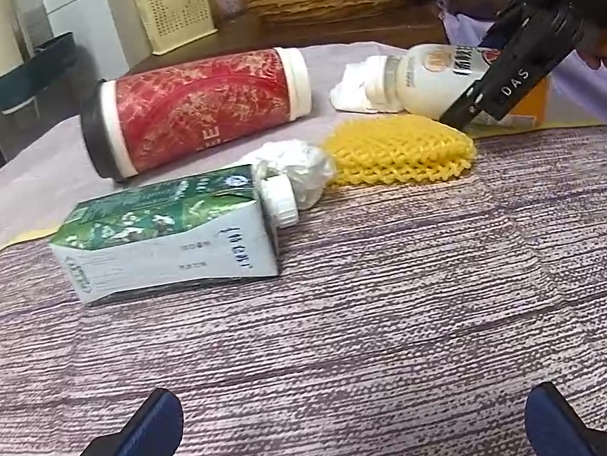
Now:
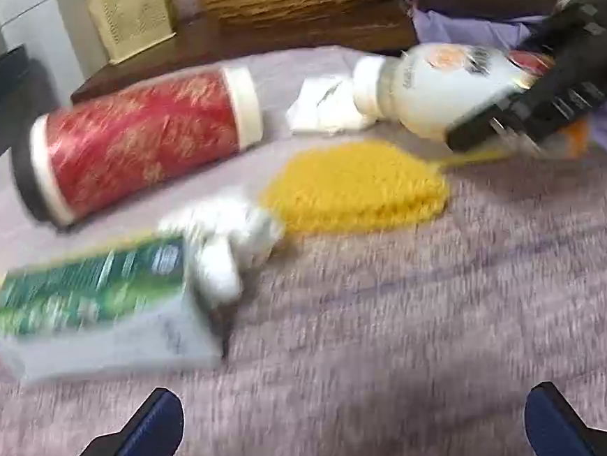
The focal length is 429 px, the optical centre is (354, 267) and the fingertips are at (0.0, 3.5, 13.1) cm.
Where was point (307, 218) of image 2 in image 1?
[353, 169]
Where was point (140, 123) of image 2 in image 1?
[203, 89]
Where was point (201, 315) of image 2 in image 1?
[265, 232]
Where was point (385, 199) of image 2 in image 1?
[420, 154]
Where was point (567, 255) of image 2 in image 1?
[578, 208]
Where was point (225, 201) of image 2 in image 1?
[286, 144]
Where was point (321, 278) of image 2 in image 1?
[364, 216]
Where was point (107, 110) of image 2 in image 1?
[173, 77]
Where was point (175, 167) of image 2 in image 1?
[232, 131]
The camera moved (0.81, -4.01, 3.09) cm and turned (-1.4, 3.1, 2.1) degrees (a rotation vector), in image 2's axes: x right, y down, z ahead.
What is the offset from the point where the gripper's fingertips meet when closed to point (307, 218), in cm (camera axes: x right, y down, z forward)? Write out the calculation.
Match in image 1: (353, 169)
Lens distortion: small
With the camera's turn undone = (353, 169) rotated by (1.4, -3.1, -2.1) degrees = (326, 158)
Shift in y = 158 − 218 = -60 px
Pixels from centre = 158 − 267 = -109 px
Depth = (focal length × move down − pixels from centre × move ahead) ÷ shift = (429 × (-4.01) − (-109) × 3.09) ÷ (-60) = (-1720.29 − (-336.81)) ÷ (-60) = -1383.48 ÷ (-60) = 23.1 cm
Right of the camera = (x − centre x) × depth ÷ focal length = (307 − 354) × 23.1 ÷ 429 = -2.5 cm
Down from the camera = (y − centre y) × depth ÷ focal length = (218 − 267) × 23.1 ÷ 429 = -2.6 cm
From the fingertips = (right, down, depth) − fingertips = (-2.5, -2.6, 23.1) − (0.0, 3.5, 13.1) = (-2.5, -6.1, 10.0) cm
Between the fingers? no
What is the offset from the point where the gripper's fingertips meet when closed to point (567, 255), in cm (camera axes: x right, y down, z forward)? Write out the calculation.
Match in image 1: (578, 208)
Lens distortion: too large to triangulate
Estimated depth ≈ 20.7 cm
Right of the camera ≈ 11.3 cm
Down from the camera ≈ -0.6 cm
From the fingertips = (right, down, depth) − fingertips = (11.3, -0.6, 20.7) − (0.0, 3.5, 13.1) = (11.3, -4.1, 7.6) cm
Between the fingers? no
